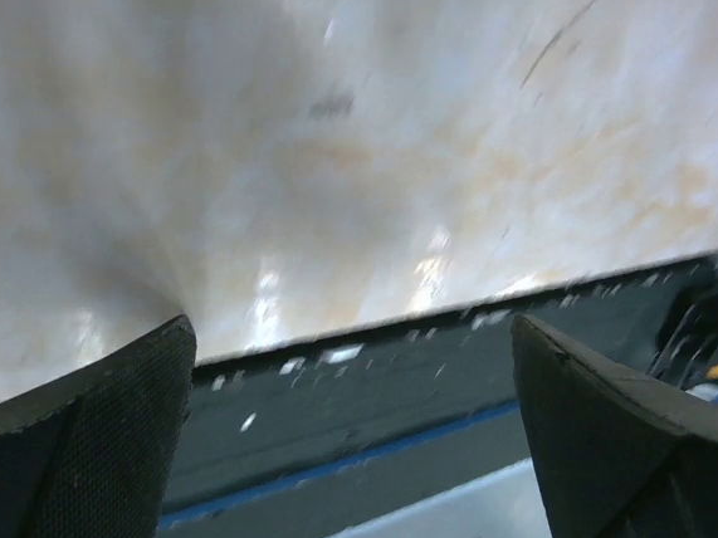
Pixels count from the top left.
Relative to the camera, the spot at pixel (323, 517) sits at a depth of 9.6 in.
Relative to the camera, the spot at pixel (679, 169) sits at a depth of 8.4 in.
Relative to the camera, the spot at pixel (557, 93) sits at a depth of 6.4 in.
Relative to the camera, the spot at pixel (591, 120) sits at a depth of 6.9 in.
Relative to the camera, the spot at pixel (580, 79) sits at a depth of 6.4 in.
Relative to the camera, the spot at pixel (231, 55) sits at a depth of 4.5 in.
